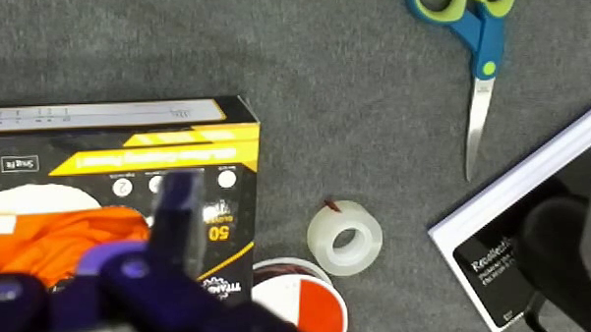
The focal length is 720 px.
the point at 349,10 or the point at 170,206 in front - the point at 170,206
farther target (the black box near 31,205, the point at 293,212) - the point at 293,212
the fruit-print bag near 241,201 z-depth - not in view
